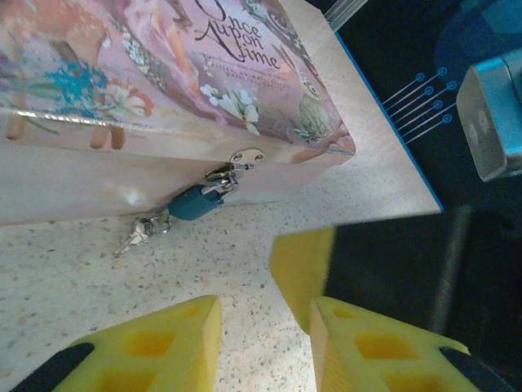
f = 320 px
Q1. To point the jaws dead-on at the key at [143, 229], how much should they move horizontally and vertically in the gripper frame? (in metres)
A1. Move 0.075 m to the left and 0.034 m down.

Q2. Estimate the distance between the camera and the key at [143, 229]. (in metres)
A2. Its depth is about 0.194 m.

